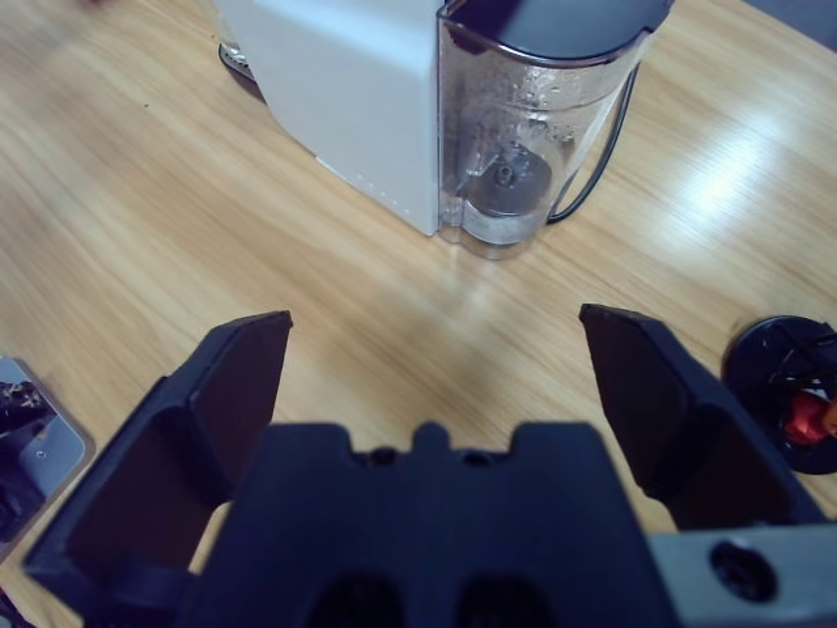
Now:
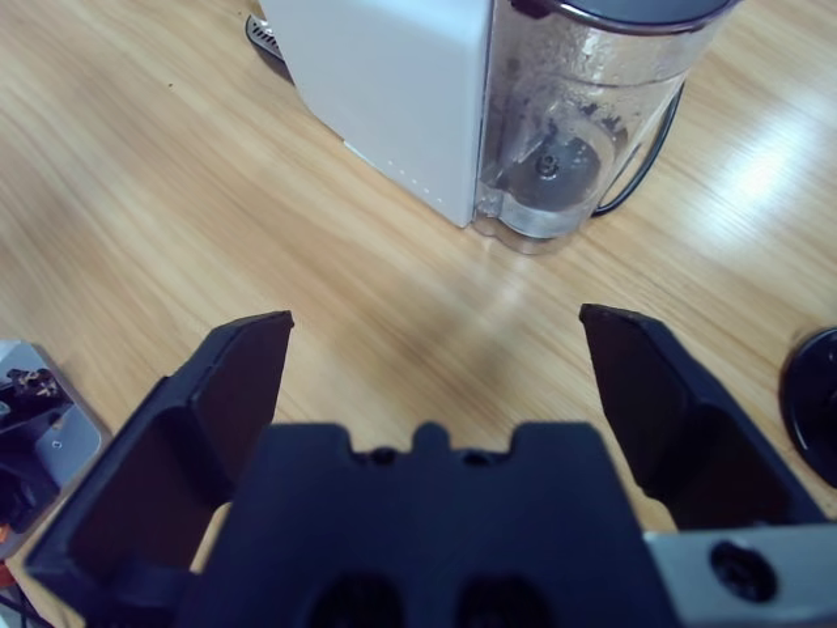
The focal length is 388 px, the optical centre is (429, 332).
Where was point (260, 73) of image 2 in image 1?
[233, 93]
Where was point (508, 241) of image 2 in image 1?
[472, 248]
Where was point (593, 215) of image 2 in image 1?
[548, 222]
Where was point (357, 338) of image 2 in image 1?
[333, 342]
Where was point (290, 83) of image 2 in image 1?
[263, 102]
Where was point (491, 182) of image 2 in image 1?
[452, 194]
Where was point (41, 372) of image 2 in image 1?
[24, 384]
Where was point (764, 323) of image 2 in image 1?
[706, 316]
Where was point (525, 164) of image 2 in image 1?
[483, 176]
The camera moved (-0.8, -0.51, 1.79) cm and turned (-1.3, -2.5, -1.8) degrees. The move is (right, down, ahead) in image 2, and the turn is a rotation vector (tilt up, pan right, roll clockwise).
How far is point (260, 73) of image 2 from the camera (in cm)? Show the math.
Match in image 1: (233, 93)
Lens distortion: small
Without the rotation = (233, 93) rotated by (1.3, 2.5, 1.8) degrees = (259, 80)
Disparity in y = 80 − 73 = 7 px, too small to triangulate
Estimated depth ≈ 33.5 cm
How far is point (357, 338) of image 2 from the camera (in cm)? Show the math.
Match in image 1: (333, 342)
Lens distortion: small
Without the rotation = (333, 342) rotated by (1.3, 2.5, 1.8) degrees = (351, 330)
Disparity in y = 330 − 338 = -8 px, too small to triangulate
Estimated depth ≈ 27.1 cm
